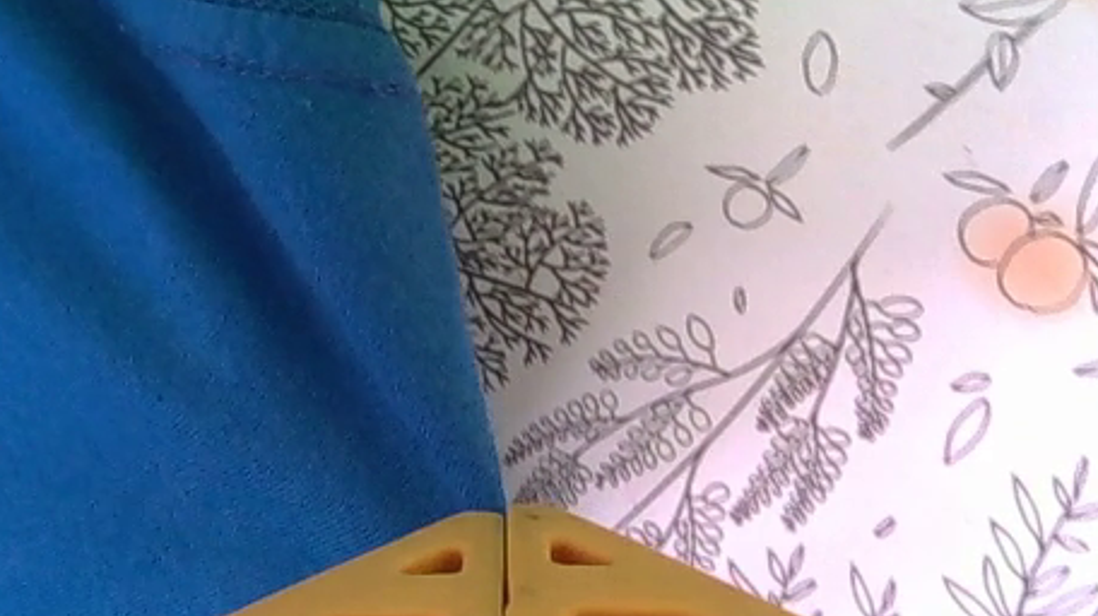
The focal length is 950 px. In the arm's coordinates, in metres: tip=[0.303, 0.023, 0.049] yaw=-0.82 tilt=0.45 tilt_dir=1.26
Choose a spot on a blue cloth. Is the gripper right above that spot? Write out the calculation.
Blue cloth: pixel (99, 352)
Where the gripper would land: (568, 445)
Gap right in the image ≈ -0.070 m
Gap up in the image ≈ 0.012 m
Image right, in the arm's axes = (cos(yaw), sin(yaw)) = (cos(-0.82), sin(-0.82)) = (0.682, -0.731)
Image up, in the arm's axes = (-sin(yaw), cos(yaw)) = (0.731, 0.682)
Move = gap right · image right + gap up · image up = -0.070 · (0.682, -0.731) + 0.012 · (0.731, 0.682) = (-0.039, 0.059) m
Target = tip + move = (0.303, 0.023) + (-0.039, 0.059) = (0.264, 0.082) m
Length of the move = √((-0.039)² + 0.059²) = 0.071 m
Lined up (within 0.02 m)? 0.071 ≥ 0.02, so no
